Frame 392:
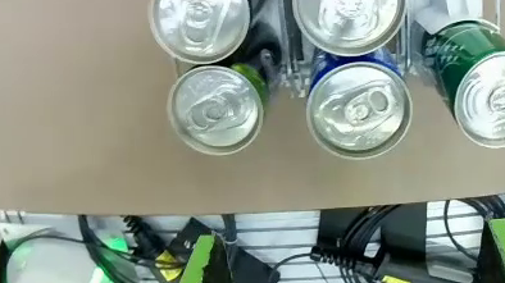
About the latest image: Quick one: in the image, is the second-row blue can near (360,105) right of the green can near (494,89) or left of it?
left
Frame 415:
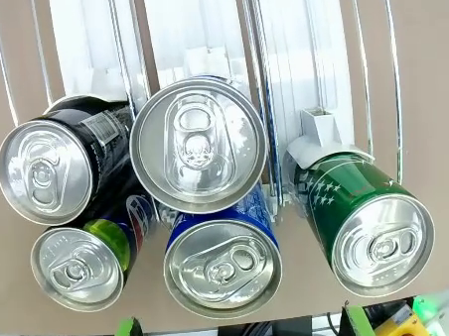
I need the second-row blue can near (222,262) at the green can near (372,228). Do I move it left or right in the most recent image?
right
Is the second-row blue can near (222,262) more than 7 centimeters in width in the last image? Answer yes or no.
no
